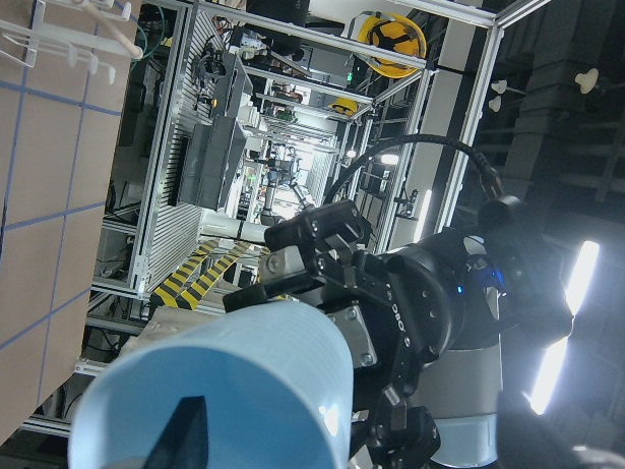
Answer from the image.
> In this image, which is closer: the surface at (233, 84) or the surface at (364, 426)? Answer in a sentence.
The nearer one is the surface at (364, 426).
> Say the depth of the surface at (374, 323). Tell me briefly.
About 24.1 cm.
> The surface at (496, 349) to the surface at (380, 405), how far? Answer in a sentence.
My estimate is 12.5 cm.
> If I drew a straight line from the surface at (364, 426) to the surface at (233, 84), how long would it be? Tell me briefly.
About 238.3 cm apart.
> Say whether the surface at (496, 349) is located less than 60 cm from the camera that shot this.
yes
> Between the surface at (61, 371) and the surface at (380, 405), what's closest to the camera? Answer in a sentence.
The surface at (380, 405) sits closer.
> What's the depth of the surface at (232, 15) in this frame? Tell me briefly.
185.2 cm or so.
